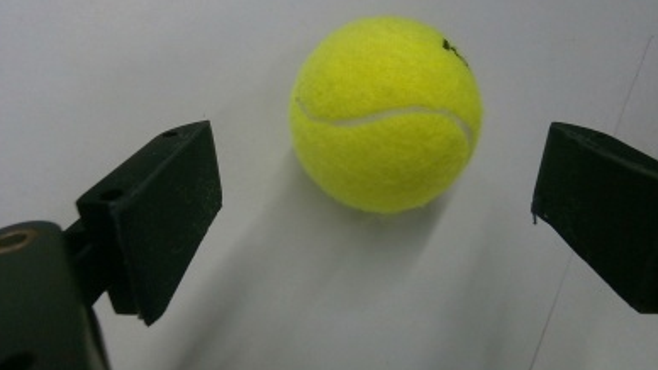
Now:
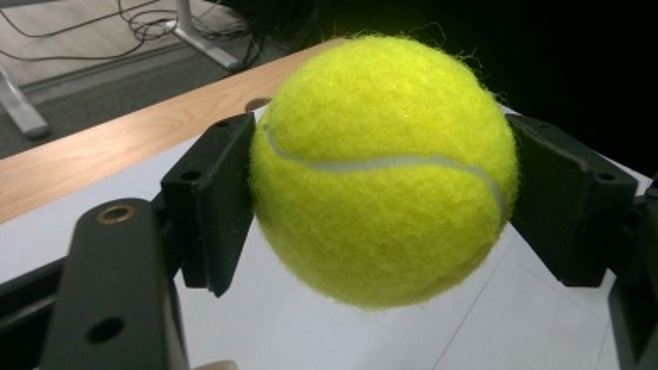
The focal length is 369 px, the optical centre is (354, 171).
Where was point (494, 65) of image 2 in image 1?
out of view
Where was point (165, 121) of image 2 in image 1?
out of view
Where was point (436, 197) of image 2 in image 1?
moved
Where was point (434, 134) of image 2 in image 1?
moved
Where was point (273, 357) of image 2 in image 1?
out of view
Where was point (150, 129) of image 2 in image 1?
out of view
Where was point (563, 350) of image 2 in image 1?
out of view
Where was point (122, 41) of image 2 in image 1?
out of view
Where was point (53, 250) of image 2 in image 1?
out of view
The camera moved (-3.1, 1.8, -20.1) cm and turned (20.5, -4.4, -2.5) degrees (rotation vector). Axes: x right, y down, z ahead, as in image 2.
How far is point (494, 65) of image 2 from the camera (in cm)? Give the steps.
In image 1: out of view, so can't triangulate
Depth: about 109.5 cm
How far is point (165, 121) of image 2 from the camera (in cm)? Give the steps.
In image 1: out of view, so can't triangulate
Depth: about 41.9 cm
